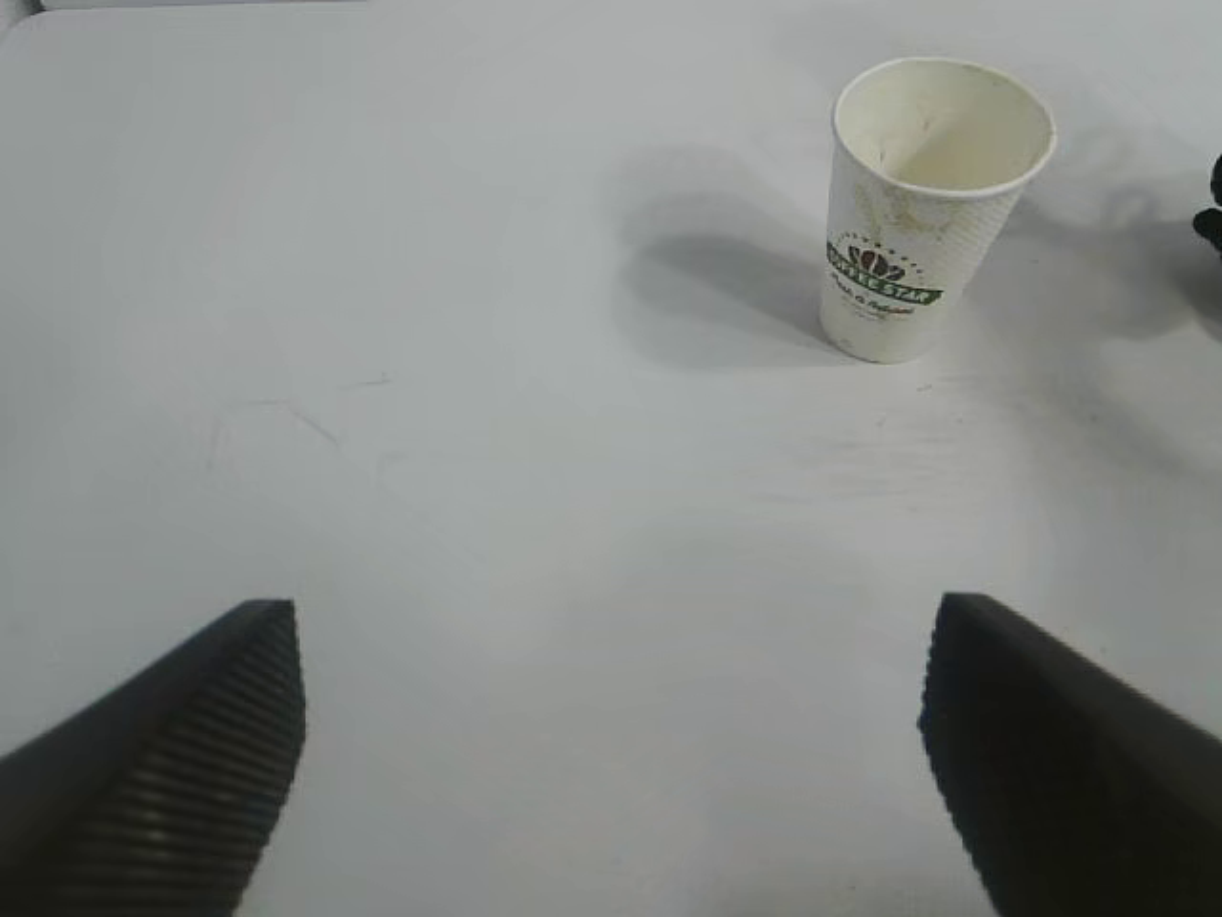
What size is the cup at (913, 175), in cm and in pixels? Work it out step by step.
Actual size ≈ 12.7 cm
Endpoints: (822, 321), (982, 67)
Size in the image = √((982 - 822)² + (321 - 67)²) = 300 px
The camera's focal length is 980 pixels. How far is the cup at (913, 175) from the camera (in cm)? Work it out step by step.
Depth = focal length × actual size / size in the image = 980 × 12.7 / 300 = 41.5 cm
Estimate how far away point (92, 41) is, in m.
0.62
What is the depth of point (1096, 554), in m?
0.40
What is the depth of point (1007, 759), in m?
0.10
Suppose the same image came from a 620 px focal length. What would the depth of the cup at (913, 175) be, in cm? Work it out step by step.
Depth = focal length × actual size / size in the image = 620 × 12.7 / 300 = 26.2 cm
